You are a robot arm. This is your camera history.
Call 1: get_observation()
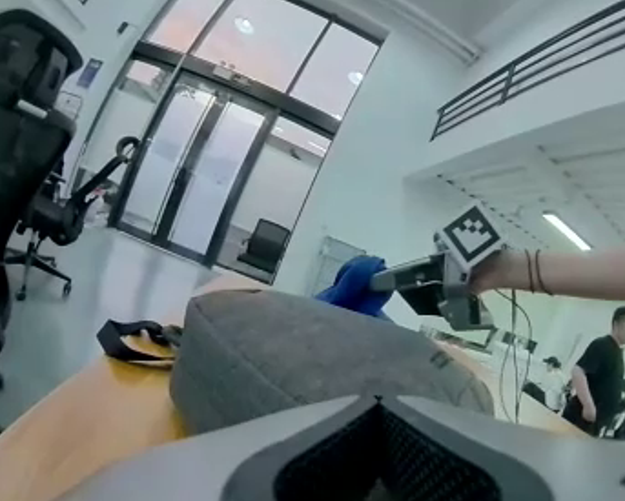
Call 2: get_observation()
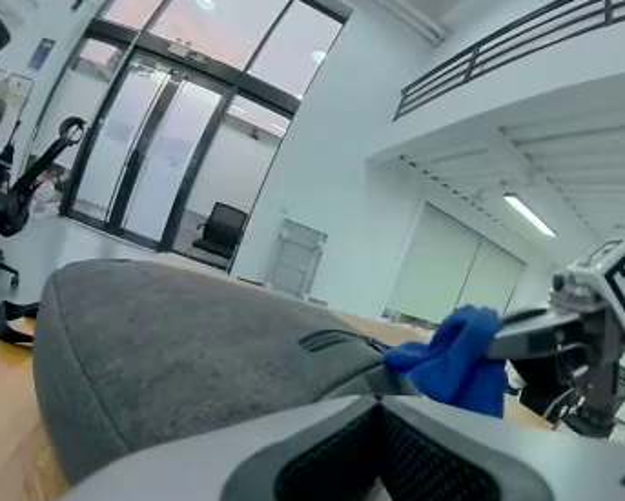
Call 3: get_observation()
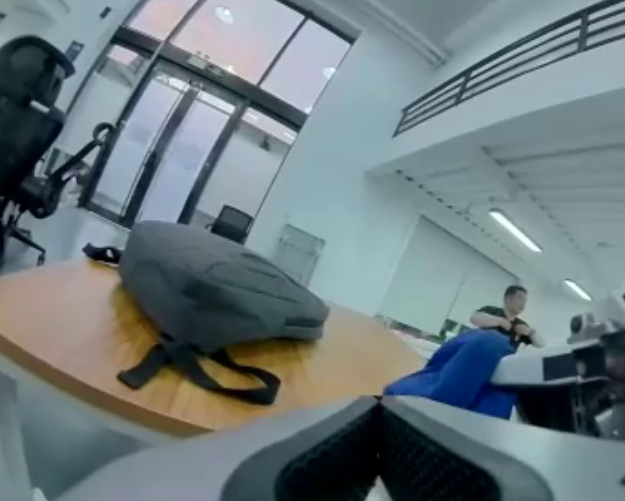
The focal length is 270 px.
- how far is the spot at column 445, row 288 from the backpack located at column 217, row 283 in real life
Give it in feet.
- 17.4 feet
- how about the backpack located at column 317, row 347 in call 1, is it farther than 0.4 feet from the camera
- yes
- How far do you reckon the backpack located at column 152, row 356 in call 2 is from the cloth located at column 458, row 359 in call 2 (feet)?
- 0.8 feet
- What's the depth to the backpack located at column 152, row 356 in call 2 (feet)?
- 0.4 feet
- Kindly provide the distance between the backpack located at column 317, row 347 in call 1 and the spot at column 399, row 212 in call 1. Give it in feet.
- 13.3 feet
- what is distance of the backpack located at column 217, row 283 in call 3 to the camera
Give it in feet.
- 1.3 feet
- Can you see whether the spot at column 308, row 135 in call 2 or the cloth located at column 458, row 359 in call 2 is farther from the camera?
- the spot at column 308, row 135 in call 2
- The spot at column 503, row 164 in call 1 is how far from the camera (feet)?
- 8.8 feet
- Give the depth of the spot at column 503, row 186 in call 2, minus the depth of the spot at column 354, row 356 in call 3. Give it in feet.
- 8.0 feet
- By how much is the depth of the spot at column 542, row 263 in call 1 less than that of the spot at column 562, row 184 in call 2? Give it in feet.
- 6.9 feet
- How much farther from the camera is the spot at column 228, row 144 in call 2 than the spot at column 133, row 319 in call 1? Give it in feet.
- 6.6 feet
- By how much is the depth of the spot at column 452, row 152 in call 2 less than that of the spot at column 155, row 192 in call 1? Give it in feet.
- 2.8 feet
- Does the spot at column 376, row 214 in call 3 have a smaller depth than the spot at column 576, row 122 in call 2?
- no
